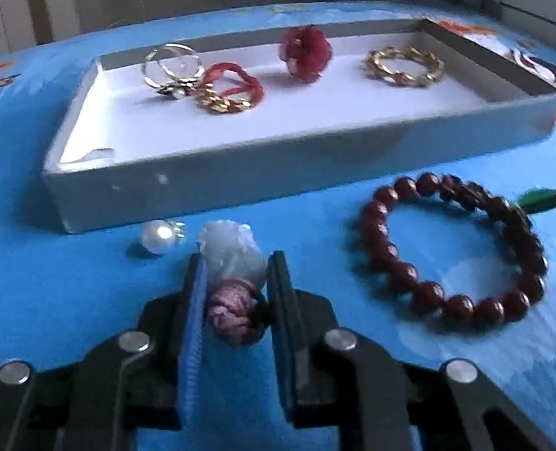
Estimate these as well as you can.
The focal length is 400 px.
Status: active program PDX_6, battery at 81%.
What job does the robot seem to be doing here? Sorting or picking up jewellery
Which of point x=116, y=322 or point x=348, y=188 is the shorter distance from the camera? The nearer one is point x=116, y=322.
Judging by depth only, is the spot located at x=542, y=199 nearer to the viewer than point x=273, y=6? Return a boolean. true
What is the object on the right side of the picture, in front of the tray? It is a bracelet of dark reddish-brown round beads.
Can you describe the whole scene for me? A gripper with dark fingers is positioned around a small item with a pale, translucent part and a pinkish part on a blue surface. A pearl-like bead and a dark beaded bracelet lie nearby. Behind them is a shallow white or grey tray holding a few small pieces of jewellery and a red item.
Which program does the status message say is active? The active program is PDX_6.
